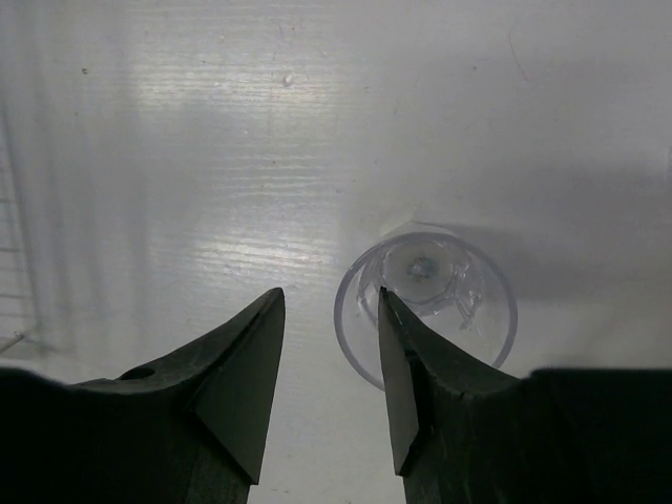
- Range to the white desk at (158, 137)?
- 8 inches, roughly.
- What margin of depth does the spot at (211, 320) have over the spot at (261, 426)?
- The spot at (211, 320) sits 5 inches further back.
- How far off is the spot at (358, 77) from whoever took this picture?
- About 8 inches.
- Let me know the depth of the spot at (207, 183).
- It's about 9 inches away.
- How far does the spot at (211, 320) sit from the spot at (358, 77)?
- About 6 inches, straight-line.
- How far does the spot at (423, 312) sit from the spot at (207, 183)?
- 5 inches or so.
